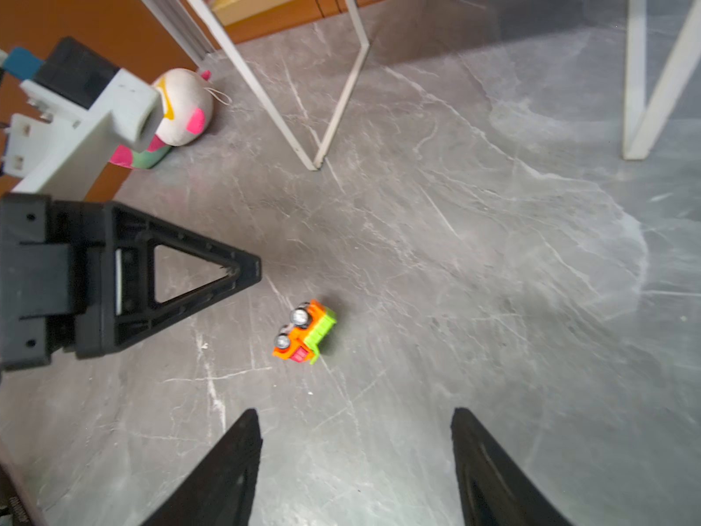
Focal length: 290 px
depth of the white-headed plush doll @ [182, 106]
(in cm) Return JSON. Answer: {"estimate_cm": 44.4}
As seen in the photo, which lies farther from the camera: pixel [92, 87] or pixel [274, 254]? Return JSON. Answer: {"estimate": "pixel [274, 254]"}
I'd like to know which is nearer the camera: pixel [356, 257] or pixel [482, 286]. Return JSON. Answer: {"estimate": "pixel [482, 286]"}
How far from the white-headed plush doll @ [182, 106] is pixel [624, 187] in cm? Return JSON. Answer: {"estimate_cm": 53.5}
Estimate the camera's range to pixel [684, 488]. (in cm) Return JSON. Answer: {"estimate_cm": 14.1}
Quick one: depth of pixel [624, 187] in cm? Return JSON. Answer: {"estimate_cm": 20.2}
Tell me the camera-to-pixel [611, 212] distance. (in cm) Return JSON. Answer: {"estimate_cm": 19.9}
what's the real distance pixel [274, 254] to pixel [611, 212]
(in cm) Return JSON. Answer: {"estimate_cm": 28.8}
